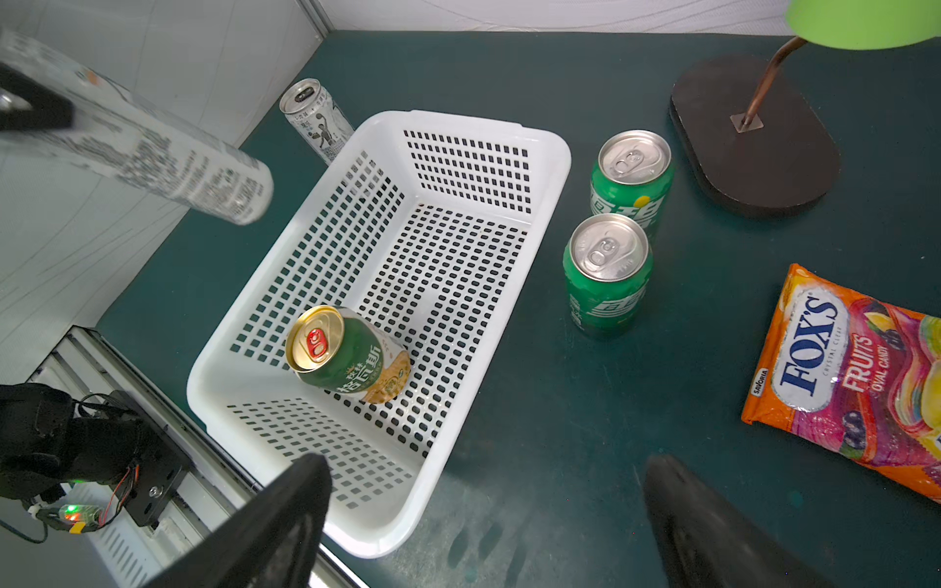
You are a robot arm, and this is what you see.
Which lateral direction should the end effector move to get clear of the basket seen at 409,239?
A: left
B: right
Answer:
B
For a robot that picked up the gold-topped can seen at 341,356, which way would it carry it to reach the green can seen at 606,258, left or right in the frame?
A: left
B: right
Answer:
B
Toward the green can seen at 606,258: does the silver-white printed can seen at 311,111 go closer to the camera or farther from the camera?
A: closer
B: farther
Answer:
A
